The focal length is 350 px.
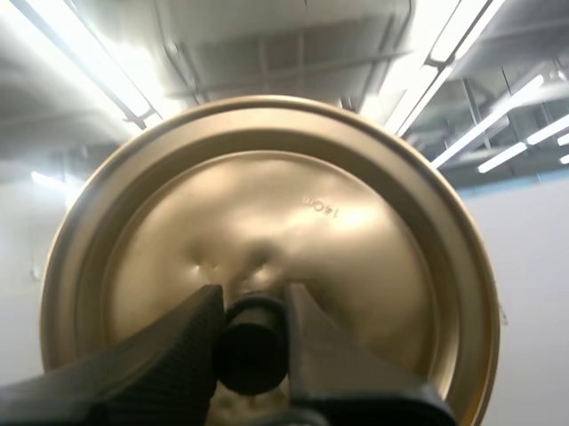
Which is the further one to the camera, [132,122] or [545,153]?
[545,153]

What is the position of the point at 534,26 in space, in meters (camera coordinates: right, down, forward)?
(1.497, -1.144, 2.103)

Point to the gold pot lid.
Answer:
[356,240]

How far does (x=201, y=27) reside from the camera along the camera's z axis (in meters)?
1.827

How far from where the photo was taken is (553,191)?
547 mm

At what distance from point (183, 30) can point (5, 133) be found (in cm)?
151.0

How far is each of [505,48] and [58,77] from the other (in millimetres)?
2771

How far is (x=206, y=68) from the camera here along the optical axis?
7.072 ft

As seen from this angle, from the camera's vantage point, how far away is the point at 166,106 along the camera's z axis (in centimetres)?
246.8

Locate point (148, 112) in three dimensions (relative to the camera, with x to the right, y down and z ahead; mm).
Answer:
(-875, -613, 2107)

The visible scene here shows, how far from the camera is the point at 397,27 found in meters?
2.084

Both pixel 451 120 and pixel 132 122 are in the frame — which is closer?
pixel 132 122

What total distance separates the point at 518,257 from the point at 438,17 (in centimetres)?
194.8

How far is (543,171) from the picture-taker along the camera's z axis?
4.329 metres

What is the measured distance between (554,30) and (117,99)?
8.916 ft

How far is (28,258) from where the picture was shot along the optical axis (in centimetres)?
346.3

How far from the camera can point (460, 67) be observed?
7.823 ft
